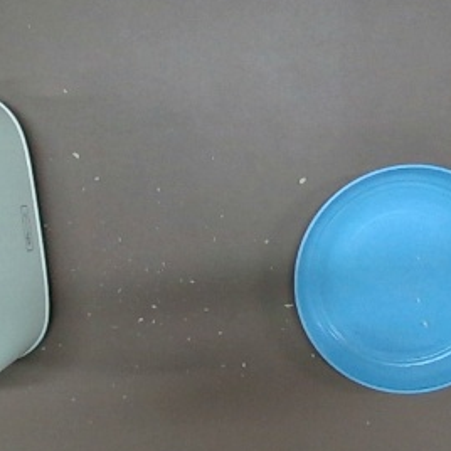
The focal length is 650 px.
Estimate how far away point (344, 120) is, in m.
0.560
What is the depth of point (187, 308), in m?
0.583
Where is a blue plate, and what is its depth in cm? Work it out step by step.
Location: (411, 256)
Opposite edges: (410, 165), (410, 392)
Span in the image = 392 - 165 = 227 px
Real span ≈ 19.9 cm
Depth = focal length · real span / span in the image = 650 · 19.9 / 227 = 57.0 cm
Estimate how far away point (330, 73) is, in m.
0.554
